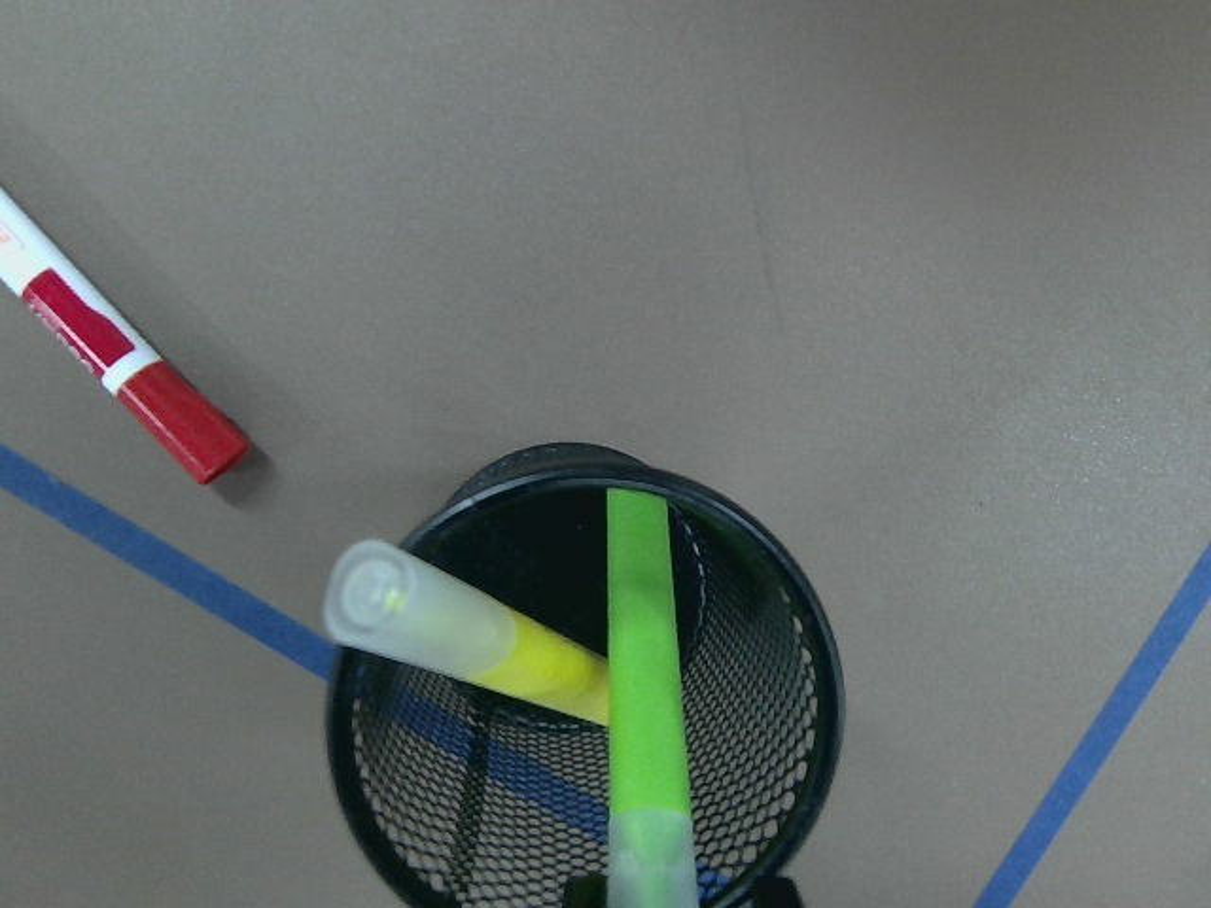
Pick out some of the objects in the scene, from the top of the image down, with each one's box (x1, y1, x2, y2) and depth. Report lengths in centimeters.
- red marker: [0, 187, 250, 482]; 21.5 cm
- black mesh cup: [327, 445, 842, 908]; 19.7 cm
- yellow highlighter: [324, 539, 609, 725]; 13.1 cm

